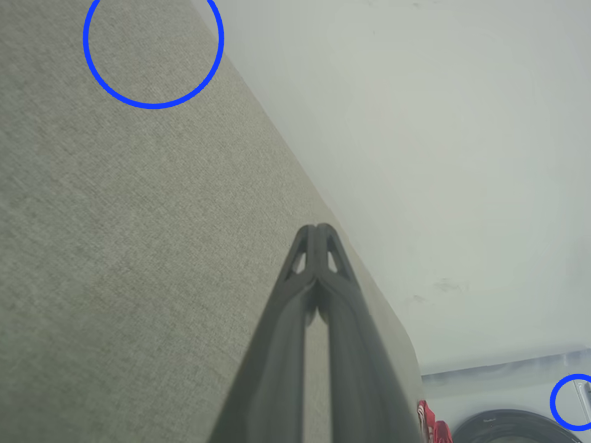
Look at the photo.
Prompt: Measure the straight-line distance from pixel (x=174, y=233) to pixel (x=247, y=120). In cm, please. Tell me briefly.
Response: Just about 17.4 centimeters.

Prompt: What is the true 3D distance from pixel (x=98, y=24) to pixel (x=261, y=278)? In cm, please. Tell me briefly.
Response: That's roughly 21.2 centimeters.

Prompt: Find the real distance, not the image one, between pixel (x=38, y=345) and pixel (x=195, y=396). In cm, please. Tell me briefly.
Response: That's roughly 8.4 centimeters.

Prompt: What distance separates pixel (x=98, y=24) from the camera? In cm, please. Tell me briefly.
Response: Approximately 20.3 centimeters.

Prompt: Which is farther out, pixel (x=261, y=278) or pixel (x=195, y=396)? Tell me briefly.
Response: Pixel (x=261, y=278) is further.

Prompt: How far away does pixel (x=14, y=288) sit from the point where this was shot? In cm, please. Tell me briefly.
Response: Around 13.2 centimeters.

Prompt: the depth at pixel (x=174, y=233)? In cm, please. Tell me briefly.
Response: 20.3 centimeters or so.

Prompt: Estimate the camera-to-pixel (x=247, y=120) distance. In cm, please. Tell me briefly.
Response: 32.9 centimeters or so.

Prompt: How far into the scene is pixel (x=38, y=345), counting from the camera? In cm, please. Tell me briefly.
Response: About 13.3 centimeters.

